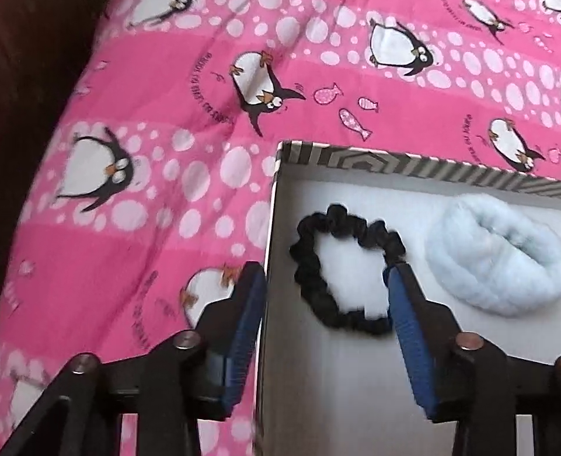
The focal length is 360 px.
i need the depth for the surface at (163,115)
(a) 0.043 meters (b) 0.195 meters (c) 0.092 meters
=> (b)
How distant is the surface at (141,61) from the surface at (107,136)?
(a) 0.058 meters (b) 0.291 meters (c) 0.099 meters (d) 0.170 meters
=> (a)
what depth is the surface at (107,136) at
(a) 0.846 meters (b) 0.188 meters (c) 1.797 meters (d) 0.399 meters
=> (b)
camera to the surface at (323,338) longer than camera to the surface at (141,61)?
(a) Yes (b) No
=> (b)
camera to the surface at (457,151) distance pls
(a) 0.134 meters (b) 0.082 meters (c) 0.218 meters
=> (c)
Of the surface at (475,364) and the surface at (354,62), which is a longer way from the camera?
(a) the surface at (475,364) (b) the surface at (354,62)
=> (b)
Determine the distance from the surface at (475,364) to the surface at (354,62).
(a) 0.220 meters (b) 0.109 meters
=> (a)
